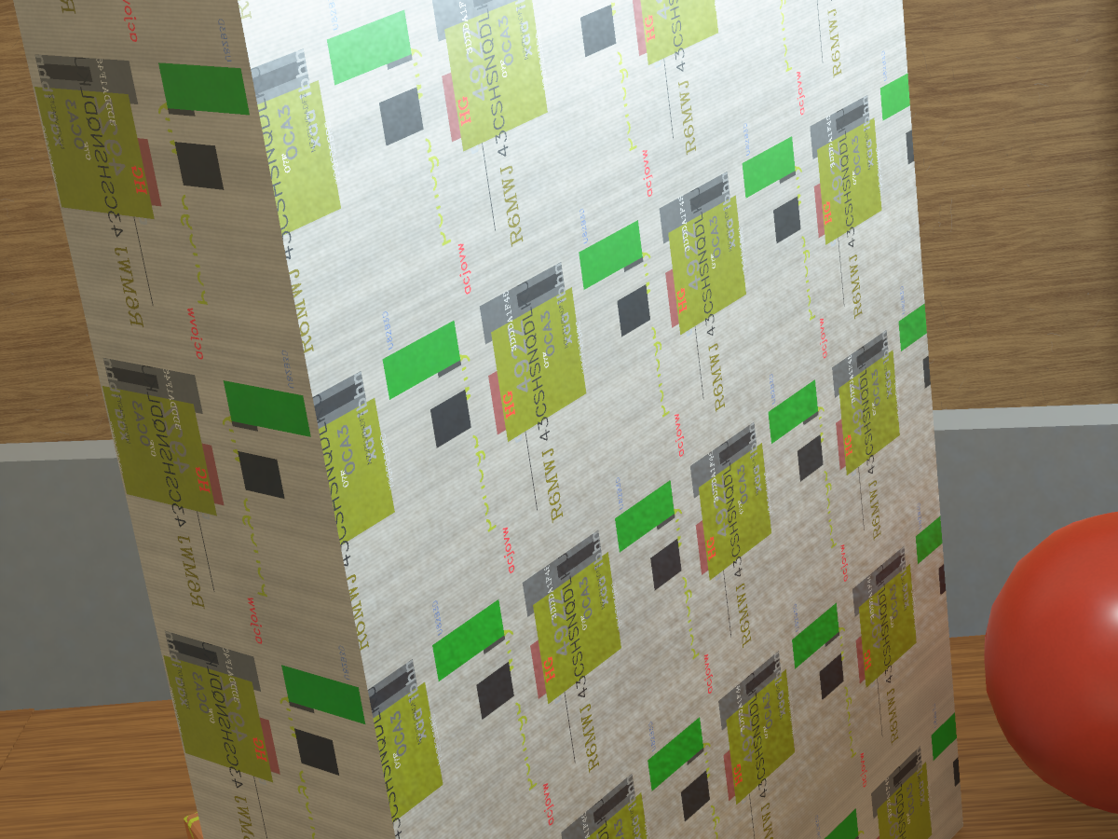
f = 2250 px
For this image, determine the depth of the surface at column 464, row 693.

40.5 centimetres

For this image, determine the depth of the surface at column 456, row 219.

38.5 centimetres

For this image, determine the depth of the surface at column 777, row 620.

48.7 centimetres

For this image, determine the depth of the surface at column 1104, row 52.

275.6 centimetres

